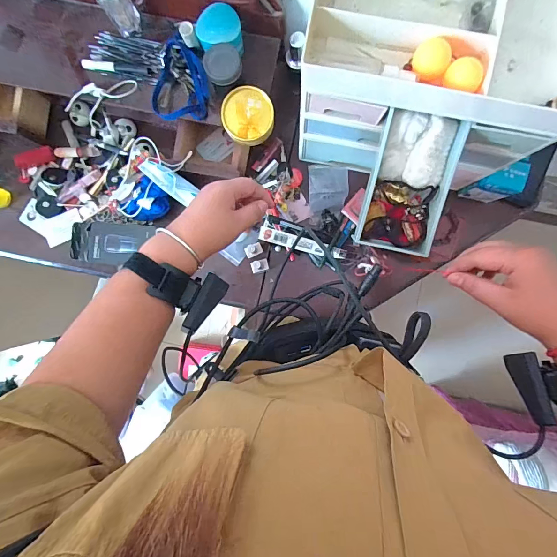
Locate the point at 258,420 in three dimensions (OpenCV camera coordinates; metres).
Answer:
(-0.012, 0.084, 0.196)

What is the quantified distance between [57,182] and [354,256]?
0.60 meters

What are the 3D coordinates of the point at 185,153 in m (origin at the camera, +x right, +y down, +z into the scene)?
(-0.168, -0.227, 0.602)

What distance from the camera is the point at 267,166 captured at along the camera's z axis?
659 millimetres

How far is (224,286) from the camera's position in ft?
1.28

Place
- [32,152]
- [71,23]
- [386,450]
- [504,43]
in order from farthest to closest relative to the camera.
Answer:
1. [32,152]
2. [71,23]
3. [504,43]
4. [386,450]

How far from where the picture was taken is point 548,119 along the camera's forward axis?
37.3 centimetres

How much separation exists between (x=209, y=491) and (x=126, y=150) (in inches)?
25.81

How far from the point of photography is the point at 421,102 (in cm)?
41.0

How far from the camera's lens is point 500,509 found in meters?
0.17

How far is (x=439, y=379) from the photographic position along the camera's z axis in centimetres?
122.3

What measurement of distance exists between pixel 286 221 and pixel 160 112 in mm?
285

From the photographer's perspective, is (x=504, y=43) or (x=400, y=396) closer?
(x=400, y=396)

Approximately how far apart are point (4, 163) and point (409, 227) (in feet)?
2.69

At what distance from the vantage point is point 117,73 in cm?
56.5

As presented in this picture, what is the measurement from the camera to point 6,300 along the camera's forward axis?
1.04 m

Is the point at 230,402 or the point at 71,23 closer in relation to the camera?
the point at 230,402

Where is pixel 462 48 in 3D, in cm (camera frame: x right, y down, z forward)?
(20.1, -25.1, 36.2)

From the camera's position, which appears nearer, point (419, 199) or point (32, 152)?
point (419, 199)

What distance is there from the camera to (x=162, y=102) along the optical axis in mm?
555

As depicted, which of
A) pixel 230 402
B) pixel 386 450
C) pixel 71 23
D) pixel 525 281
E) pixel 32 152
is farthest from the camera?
pixel 32 152

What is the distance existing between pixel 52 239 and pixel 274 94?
1.740 ft

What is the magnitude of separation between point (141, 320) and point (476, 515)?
29.7 cm
